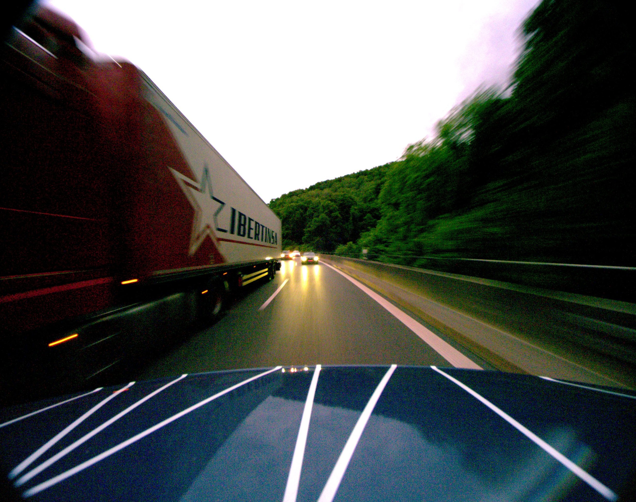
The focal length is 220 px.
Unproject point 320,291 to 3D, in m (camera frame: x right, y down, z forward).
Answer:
(0.03, 1.52, 8.99)

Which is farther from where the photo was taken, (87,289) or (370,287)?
(370,287)

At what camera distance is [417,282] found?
6.36 meters

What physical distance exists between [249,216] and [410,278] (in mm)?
5737

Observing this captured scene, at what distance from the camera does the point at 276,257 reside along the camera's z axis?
13.5 meters

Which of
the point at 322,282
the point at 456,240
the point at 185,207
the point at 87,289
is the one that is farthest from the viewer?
the point at 322,282

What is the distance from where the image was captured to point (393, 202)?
104 feet

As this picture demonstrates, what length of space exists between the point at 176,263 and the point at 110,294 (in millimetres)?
1178

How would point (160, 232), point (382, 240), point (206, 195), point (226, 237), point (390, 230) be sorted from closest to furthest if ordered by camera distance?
point (160, 232) < point (206, 195) < point (226, 237) < point (382, 240) < point (390, 230)

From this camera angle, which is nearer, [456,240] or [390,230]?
[456,240]

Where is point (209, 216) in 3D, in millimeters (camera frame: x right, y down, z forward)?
(-2351, -783, 4779)

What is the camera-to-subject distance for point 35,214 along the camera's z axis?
1.85m

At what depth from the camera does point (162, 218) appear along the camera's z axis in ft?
10.9

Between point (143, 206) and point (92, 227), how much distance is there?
0.77 meters

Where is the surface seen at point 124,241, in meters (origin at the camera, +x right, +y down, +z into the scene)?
(-2.44, -0.16, 2.80)

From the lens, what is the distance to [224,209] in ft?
18.5

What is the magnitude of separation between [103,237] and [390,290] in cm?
780

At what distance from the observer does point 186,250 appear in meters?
3.90

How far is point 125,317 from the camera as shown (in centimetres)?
281

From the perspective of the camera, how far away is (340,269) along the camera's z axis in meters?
17.4

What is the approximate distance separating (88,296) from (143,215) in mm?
1156

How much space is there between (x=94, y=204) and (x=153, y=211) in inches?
33.7

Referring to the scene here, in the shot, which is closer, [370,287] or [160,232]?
[160,232]
